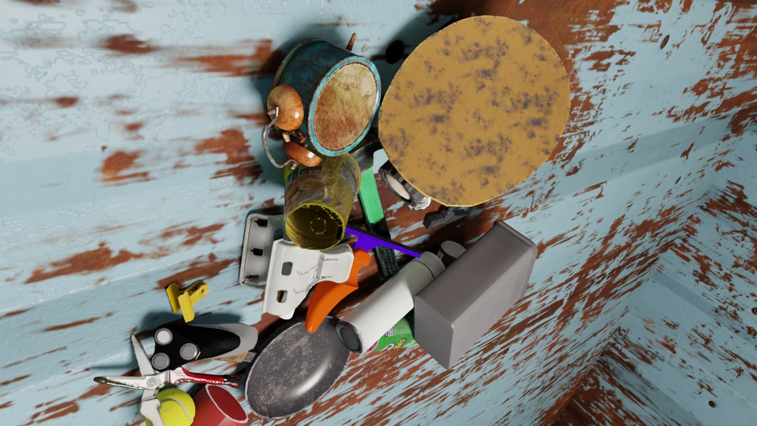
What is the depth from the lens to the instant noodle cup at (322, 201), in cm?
64.3
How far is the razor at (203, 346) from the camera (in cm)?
71.2
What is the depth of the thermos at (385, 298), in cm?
94.0
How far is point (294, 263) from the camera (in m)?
0.650
